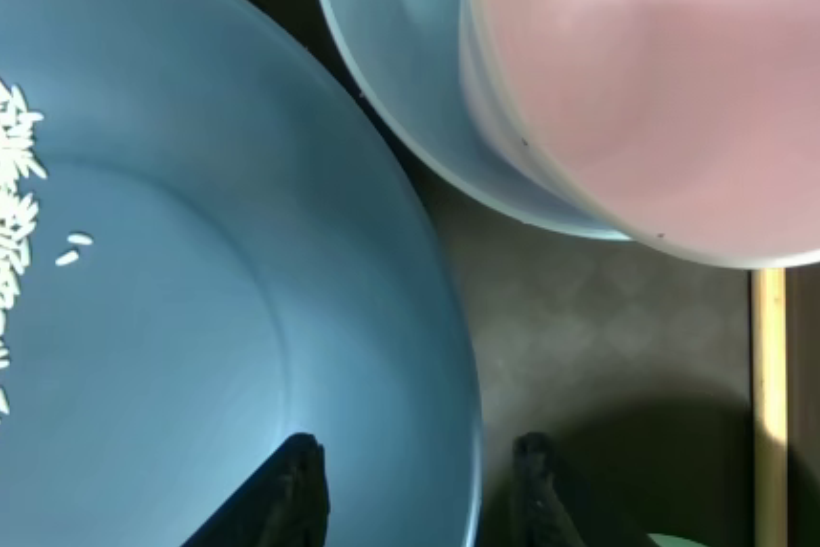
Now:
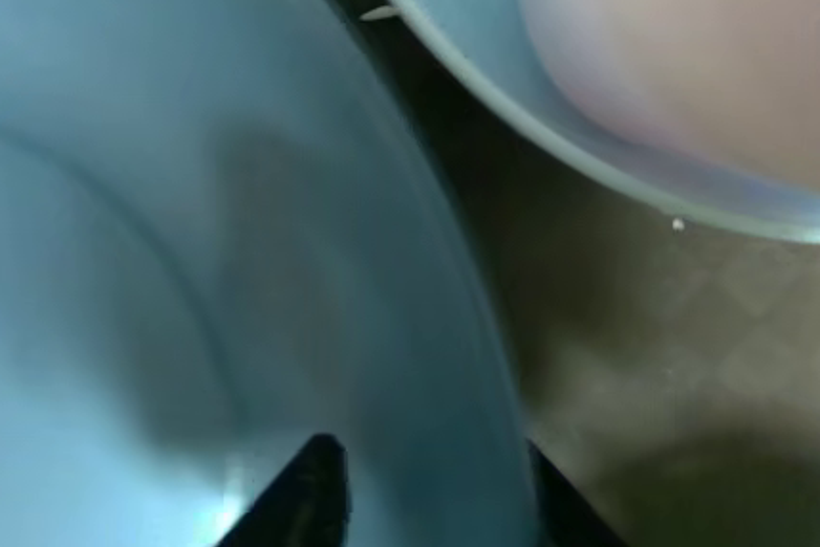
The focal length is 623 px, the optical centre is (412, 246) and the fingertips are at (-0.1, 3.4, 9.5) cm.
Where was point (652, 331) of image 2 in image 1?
[558, 307]
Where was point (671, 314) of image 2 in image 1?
[570, 294]
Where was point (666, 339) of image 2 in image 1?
[567, 311]
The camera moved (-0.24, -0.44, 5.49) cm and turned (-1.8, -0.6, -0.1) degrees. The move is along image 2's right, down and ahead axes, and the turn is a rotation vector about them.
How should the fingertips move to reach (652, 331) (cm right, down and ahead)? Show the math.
In image 1: (558, 307)
Lens distortion: small
Corrected for the turn = (558, 307) rotated by (1.8, 0.6, 0.1) degrees = (564, 288)
Shift in x = 564 - 652 = -88 px
Pixels from centre = 564 - 412 = 152 px
Depth = (focal length × move right - pixels from centre × move ahead) / shift = (623 × (-0.24) - 152 × 5.49) / (-88) = (-149.52 - 834.48) / (-88) = -984 / (-88) = 11.2 cm
Right of the camera = (x - centre x) × depth / focal length = (652 - 412) × 11.2 / 623 = 4.3 cm
Down from the camera = (y - centre y) × depth / focal length = (331 - 246) × 11.2 / 623 = 1.5 cm
From the fingertips = (right, down, depth) - fingertips = (4.3, 1.5, 11.2) - (-0.1, 3.4, 9.5) = (4.4, -1.9, 1.7) cm
Between the fingers? no
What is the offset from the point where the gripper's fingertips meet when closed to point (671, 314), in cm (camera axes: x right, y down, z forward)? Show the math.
In image 1: (570, 294)
Lens distortion: small
Corrected for the turn = (570, 294) rotated by (1.8, 0.6, 0.1) degrees = (577, 275)
Shift in x = 577 - 671 = -94 px
Pixels from centre = 577 - 412 = 165 px
Depth = (focal length × move right - pixels from centre × move ahead) / shift = (623 × (-0.24) - 165 × 5.49) / (-94) = (-149.52 - 905.85) / (-94) = -1055.37 / (-94) = 11.2 cm
Right of the camera = (x - centre x) × depth / focal length = (671 - 412) × 11.2 / 623 = 4.7 cm
Down from the camera = (y - centre y) × depth / focal length = (314 - 246) × 11.2 / 623 = 1.2 cm
From the fingertips = (right, down, depth) - fingertips = (4.7, 1.2, 11.2) - (-0.1, 3.4, 9.5) = (4.8, -2.2, 1.7) cm
Between the fingers? no
